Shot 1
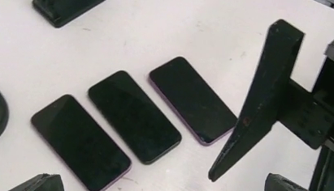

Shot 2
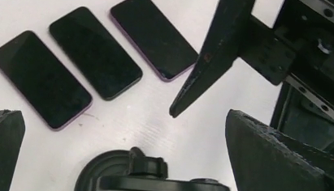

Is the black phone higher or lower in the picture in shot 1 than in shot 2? lower
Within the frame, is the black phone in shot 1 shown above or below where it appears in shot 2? below
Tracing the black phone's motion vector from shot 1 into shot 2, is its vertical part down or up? up
